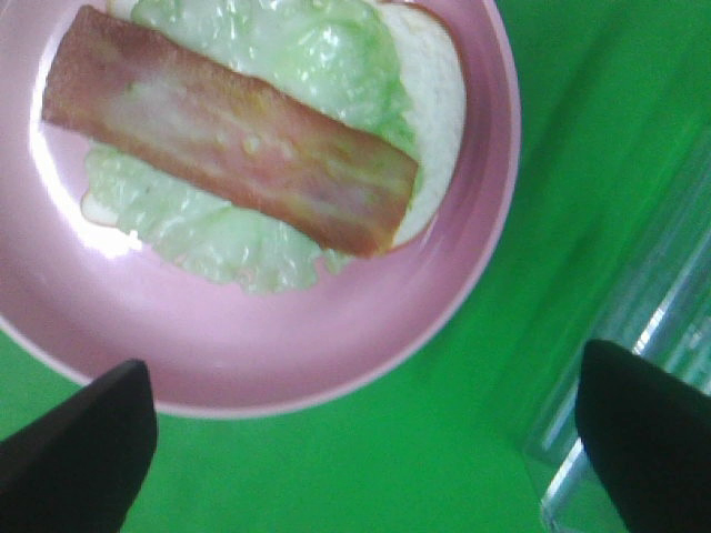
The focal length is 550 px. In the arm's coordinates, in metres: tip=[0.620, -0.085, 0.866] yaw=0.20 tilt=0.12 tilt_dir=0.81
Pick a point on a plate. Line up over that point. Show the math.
Plate: at (90, 300)
Where the gripper would land: (326, 260)
Error right in the picture ≈ -0.091 m
Error up in the picture ≈ -0.020 m
Picture right, in the arm's axes = (cos(yaw), sin(yaw)) = (cos(0.20), sin(0.20)) = (0.980, 0.199)
Picture up, in the arm's axes = (-sin(yaw), cos(yaw)) = (-0.199, 0.980)
Move = error right · picture right + error up · picture up = -0.091 · (0.980, 0.199) + (-0.020) · (-0.199, 0.980) = (-0.085, -0.038) m
New position = tip + move = (0.620, -0.085) + (-0.085, -0.038) = (0.535, -0.123) m
Distance to move = √((-0.085)² + (-0.038)²) = 0.093 m
Lined up before the move (within 0.02 m)? 0.093 ≥ 0.02, so no
